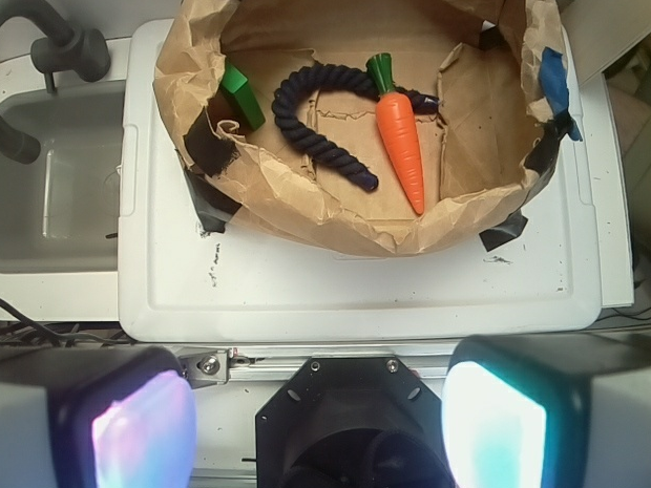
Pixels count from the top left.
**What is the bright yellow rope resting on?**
The rope is dark navy rather than yellow, and it's resting on the brown paper or cardboard bottom of the container.

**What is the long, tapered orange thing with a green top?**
It is a carrot, probably a toy one.

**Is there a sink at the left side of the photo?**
Yes, part of a grey sink is visible on the left.

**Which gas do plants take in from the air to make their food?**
Carbon dioxide

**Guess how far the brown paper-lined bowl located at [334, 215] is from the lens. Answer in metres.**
0.158

